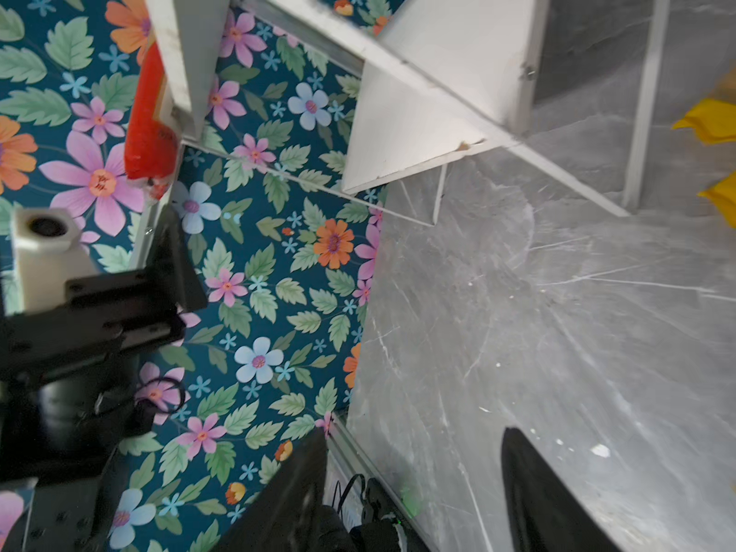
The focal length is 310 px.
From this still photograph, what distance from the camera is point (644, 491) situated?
202 mm

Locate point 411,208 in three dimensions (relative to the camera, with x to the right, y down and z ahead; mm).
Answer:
(85, -118, 566)

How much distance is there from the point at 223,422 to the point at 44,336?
477 mm

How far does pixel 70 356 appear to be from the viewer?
231mm

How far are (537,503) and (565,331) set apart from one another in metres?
0.258

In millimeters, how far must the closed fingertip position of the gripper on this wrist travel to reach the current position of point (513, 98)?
175

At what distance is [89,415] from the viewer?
0.273 metres

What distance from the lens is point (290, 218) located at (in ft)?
2.217

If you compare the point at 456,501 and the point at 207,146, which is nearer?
the point at 456,501

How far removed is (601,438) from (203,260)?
0.643 meters

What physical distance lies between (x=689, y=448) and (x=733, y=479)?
0.074 feet

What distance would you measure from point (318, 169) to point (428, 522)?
2.047 feet

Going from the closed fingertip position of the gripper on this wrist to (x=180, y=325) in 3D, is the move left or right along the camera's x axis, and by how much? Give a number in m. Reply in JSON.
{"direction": "left", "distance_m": 0.168}

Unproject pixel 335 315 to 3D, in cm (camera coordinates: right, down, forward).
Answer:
(-6.6, 8.3, 72.7)

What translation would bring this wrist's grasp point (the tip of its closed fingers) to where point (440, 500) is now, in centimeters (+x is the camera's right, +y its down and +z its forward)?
(8.1, 21.5, 28.9)

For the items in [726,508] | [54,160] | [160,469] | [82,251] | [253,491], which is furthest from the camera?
[160,469]

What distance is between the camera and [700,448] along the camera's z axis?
17.9cm

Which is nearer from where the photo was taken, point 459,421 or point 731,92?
point 731,92

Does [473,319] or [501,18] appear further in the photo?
[473,319]

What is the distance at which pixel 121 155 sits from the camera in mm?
562

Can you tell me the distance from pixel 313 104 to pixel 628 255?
0.649 metres

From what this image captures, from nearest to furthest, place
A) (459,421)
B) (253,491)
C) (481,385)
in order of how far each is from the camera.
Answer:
1. (253,491)
2. (481,385)
3. (459,421)

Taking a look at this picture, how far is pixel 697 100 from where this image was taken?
20.2cm

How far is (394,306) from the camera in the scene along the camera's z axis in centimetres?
55.9

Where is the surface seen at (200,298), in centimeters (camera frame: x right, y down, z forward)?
(-13.9, 1.8, 28.7)

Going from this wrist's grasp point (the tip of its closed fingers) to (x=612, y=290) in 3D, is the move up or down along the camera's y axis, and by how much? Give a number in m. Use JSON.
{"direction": "up", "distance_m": 0.035}

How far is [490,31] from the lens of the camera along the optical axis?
0.636ft
